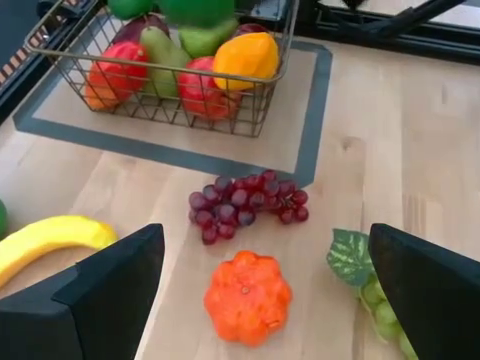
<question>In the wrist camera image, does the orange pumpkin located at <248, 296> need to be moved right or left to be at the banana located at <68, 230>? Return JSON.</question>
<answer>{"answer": "left"}</answer>
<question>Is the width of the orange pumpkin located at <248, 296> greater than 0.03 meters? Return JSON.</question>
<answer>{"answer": true}</answer>
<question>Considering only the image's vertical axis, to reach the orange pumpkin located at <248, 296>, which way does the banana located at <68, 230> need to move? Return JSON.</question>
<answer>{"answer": "down"}</answer>
